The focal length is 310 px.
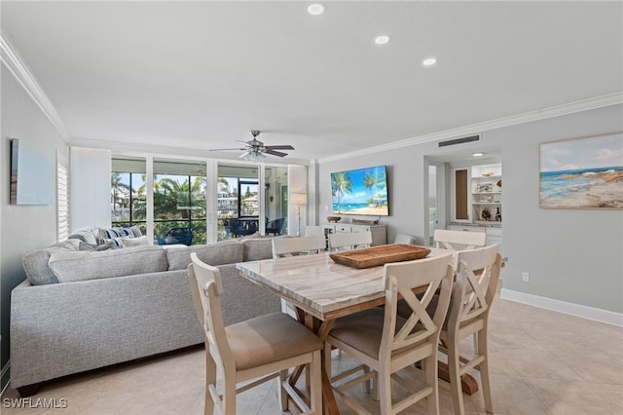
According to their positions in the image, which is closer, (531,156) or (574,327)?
(574,327)

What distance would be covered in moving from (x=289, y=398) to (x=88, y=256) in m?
1.72

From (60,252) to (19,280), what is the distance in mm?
649

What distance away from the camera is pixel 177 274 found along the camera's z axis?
2.46 m

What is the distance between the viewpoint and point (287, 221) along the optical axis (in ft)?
24.2

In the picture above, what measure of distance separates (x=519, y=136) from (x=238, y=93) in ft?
11.3

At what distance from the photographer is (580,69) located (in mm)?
2539

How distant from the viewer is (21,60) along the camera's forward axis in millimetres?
2342

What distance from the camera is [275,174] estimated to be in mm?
7340

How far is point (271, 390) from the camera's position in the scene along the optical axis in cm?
210

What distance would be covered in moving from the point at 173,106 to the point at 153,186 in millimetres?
2966

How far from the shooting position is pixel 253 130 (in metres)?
4.46

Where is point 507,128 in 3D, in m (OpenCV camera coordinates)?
(2.54, -1.03, 4.00)

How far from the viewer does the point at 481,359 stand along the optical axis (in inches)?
71.0

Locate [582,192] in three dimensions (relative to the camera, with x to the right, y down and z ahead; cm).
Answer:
(295, -16, 336)

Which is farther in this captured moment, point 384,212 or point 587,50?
point 384,212

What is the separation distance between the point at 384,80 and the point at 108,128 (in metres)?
3.99

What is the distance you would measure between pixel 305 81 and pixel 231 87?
27.8 inches

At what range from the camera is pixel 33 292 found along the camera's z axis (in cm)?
201

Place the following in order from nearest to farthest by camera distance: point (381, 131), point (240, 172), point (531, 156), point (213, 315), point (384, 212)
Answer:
point (213, 315) → point (531, 156) → point (381, 131) → point (384, 212) → point (240, 172)

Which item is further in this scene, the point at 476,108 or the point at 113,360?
the point at 476,108

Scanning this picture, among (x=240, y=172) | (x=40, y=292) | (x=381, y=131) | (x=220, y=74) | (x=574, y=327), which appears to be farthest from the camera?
(x=240, y=172)

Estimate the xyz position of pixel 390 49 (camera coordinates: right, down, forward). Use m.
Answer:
(0.56, -1.12, 2.19)
